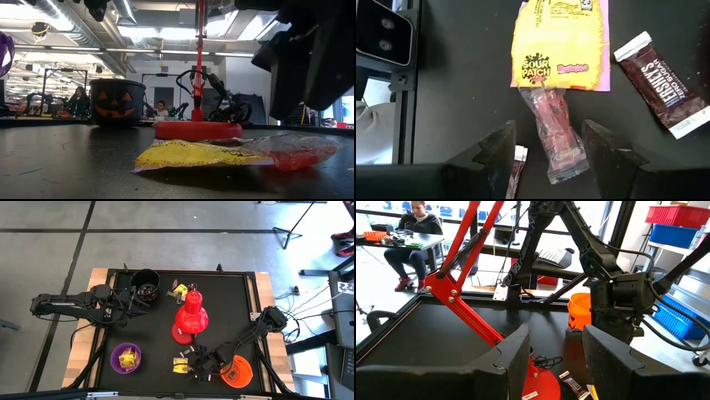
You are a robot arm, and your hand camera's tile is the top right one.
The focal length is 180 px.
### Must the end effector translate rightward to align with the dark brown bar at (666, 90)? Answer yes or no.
Yes

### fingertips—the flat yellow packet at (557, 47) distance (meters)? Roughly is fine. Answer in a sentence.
From the fingertips, the distance to the flat yellow packet at (557, 47) comes to 0.07 m.

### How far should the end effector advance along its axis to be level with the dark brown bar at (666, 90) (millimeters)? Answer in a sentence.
Along the tool axis, the dark brown bar at (666, 90) sits beyond the tool tip by 26 mm.

